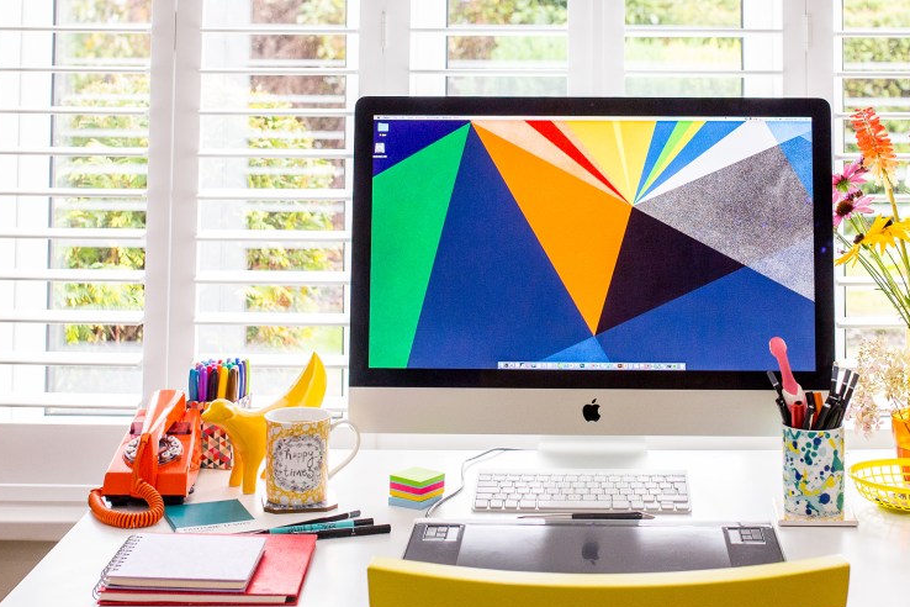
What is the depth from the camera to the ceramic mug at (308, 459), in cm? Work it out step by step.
Edge pixels: (306, 407), (306, 511)
Actual size across the line of sight: about 13.8 cm
Apparent size = 511 - 407 = 104 px
Focal length: about 1010 px
Distance from the camera = focal length * actual size / apparent size = 1010 * 13.8 / 104 = 134.0 cm
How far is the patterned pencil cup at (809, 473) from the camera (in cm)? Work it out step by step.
Edge pixels: (814, 430), (814, 522)
Actual size across the line of sight: about 11.8 cm
Apparent size = 522 - 430 = 92 px
Distance from the camera = focal length * actual size / apparent size = 1010 * 11.8 / 92 = 129.5 cm
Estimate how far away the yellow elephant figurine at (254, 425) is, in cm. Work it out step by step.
Edge pixels: (203, 422), (324, 364)
Actual size across the line of sight: about 19.1 cm
Apparent size = sqrt((324 - 203)^2 + (422 - 364)^2) = 134 px
Distance from the camera = focal length * actual size / apparent size = 1010 * 19.1 / 134 = 144.0 cm
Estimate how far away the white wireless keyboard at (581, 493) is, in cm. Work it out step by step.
Edge pixels: (474, 492), (690, 493)
Actual size across the line of sight: about 28.9 cm
Apparent size = sqrt((690 - 474)^2 + (493 - 492)^2) = 216 px
Distance from the camera = focal length * actual size / apparent size = 1010 * 28.9 / 216 = 135.1 cm
